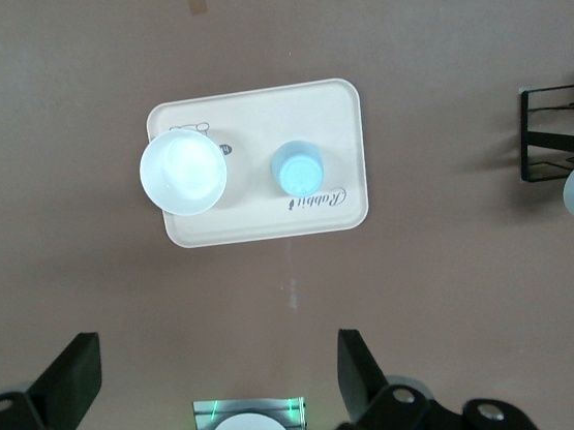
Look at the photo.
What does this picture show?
A white tray holding a white bowl and a light blue cup sits on a brownish surface, with black gripper parts along the bottom and a black rack at the right edge.
With the gripper opened to 6 cm, will the object located at (184, 172) fit between the fingers?
No
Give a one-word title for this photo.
Tabletop
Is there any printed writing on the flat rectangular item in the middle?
Yes, there is dark lettering printed on it.
